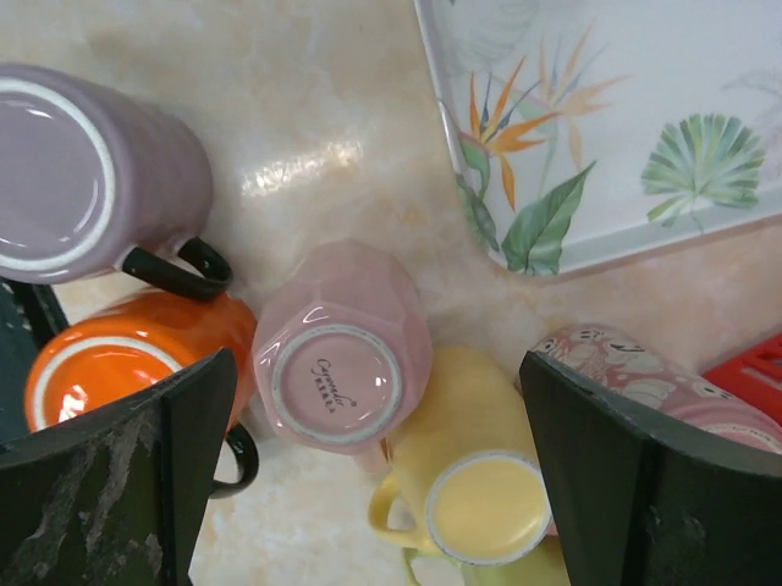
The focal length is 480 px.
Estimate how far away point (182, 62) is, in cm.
25.0
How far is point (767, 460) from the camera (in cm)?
7.0
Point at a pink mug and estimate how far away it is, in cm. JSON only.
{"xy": [343, 342], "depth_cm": 17.2}
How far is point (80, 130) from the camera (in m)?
0.176
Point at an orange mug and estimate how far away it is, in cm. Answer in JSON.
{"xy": [148, 336], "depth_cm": 19.5}
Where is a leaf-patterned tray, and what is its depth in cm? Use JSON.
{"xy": [615, 125], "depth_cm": 26.4}
